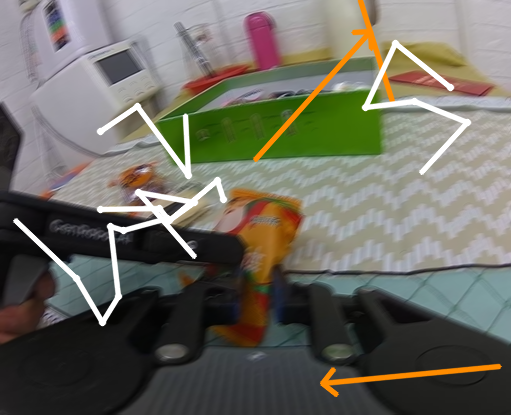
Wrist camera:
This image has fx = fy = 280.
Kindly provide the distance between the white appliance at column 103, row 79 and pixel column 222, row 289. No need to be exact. 32 in
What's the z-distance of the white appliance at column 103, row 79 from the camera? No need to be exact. 26 in
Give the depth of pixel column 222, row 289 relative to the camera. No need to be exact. 4 in
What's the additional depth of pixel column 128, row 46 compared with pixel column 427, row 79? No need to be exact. 12 in
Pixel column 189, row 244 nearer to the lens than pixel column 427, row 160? Yes
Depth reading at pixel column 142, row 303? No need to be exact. 3 in
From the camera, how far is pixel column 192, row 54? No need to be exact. 25 in
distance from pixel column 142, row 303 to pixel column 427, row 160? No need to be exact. 10 in
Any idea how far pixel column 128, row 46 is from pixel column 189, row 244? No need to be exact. 36 in
